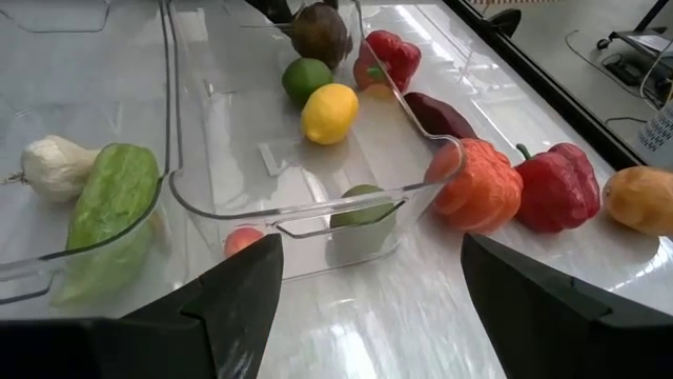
Question: If a grasp were aimed at the exact centre of this view, on which side of the gripper would the red pepper @ <559, 195> be, right or left?
Answer: right

Question: If you push the red pepper @ <559, 195> sideways from its right side, as seen from the camera, does it move away from the gripper or toward the gripper?
Answer: toward the gripper

